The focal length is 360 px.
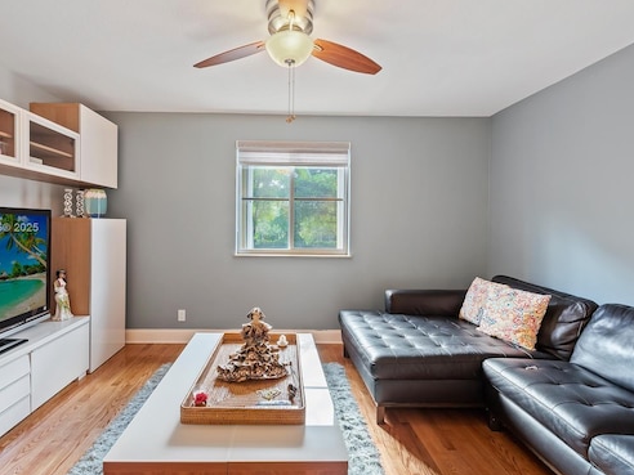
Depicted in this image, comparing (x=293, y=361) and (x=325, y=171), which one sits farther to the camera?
(x=325, y=171)

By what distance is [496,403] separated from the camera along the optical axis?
2.19 m

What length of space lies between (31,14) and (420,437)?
3.21 m

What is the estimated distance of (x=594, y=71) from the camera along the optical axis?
100 inches

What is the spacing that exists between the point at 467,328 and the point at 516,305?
39 cm

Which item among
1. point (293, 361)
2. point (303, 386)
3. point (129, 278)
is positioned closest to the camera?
point (303, 386)

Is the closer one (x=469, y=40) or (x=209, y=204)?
(x=469, y=40)

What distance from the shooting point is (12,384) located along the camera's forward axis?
6.40 feet

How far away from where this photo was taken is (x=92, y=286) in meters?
2.73

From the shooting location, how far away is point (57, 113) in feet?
8.61

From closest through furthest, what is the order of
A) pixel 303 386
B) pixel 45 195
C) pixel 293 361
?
pixel 303 386, pixel 293 361, pixel 45 195

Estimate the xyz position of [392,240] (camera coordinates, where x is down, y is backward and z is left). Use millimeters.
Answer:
(22, -3762, -758)

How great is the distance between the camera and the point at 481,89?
3.00 m

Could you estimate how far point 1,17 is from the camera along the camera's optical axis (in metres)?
1.74

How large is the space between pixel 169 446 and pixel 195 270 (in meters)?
2.36

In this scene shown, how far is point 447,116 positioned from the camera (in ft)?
12.2

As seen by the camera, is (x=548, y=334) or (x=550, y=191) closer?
(x=548, y=334)

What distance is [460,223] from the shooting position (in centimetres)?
382

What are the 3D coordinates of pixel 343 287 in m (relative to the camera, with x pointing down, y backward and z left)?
(0.51, -3.71, -0.25)

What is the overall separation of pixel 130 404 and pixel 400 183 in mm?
3047

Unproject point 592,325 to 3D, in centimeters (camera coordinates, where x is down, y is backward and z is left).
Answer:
(52, -230, -163)

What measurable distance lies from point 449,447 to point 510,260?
2.00m

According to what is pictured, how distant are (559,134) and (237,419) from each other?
302 cm
